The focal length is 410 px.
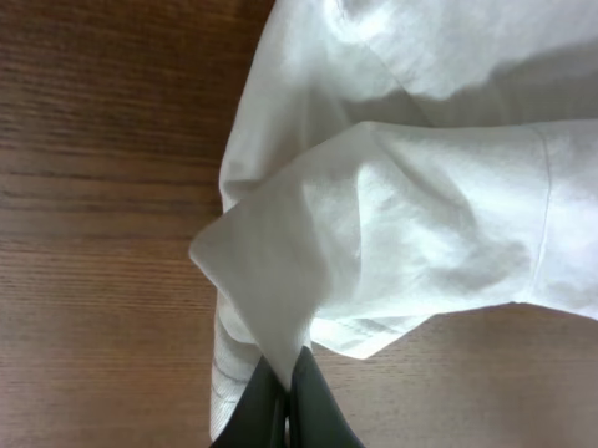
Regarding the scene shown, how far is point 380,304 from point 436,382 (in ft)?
0.280

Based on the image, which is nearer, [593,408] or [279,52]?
[279,52]

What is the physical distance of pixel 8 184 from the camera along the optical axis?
11.8 cm

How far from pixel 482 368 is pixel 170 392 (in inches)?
6.47

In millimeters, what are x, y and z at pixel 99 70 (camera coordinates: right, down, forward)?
(-54, -42, 108)

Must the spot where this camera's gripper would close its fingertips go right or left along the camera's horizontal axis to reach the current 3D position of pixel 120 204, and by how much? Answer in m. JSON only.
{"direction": "left", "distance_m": 0.055}

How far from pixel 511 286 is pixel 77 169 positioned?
18.0 centimetres

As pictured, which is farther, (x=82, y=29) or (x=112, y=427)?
(x=112, y=427)

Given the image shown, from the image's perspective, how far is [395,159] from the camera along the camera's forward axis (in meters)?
0.137

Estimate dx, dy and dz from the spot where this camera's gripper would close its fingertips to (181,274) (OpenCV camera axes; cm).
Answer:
(-4.0, -1.5, 5.2)

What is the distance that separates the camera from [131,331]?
6.14 inches

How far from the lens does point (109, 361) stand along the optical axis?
161mm

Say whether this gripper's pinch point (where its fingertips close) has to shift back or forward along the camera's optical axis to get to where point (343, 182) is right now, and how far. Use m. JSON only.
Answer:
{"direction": "forward", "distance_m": 0.040}

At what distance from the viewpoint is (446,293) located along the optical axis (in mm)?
174

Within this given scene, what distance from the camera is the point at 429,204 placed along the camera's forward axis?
0.486 ft

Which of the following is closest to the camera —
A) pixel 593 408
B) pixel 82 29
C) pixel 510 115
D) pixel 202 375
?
pixel 82 29

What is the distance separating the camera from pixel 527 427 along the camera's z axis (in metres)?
0.269

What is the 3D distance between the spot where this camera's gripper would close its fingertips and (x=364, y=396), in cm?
13.6

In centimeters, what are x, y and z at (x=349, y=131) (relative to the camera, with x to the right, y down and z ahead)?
(1.6, -3.0, 13.1)

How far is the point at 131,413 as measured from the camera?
0.589ft

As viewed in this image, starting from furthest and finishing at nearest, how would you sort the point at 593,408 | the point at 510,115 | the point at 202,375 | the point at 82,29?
the point at 593,408, the point at 202,375, the point at 510,115, the point at 82,29

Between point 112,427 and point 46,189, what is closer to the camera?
point 46,189

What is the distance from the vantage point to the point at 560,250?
0.583 feet

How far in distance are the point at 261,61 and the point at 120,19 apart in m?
0.038

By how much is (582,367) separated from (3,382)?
0.302 metres

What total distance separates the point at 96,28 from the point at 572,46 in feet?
0.487

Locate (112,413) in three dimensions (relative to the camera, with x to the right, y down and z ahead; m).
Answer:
(-0.083, 0.085, 0.177)
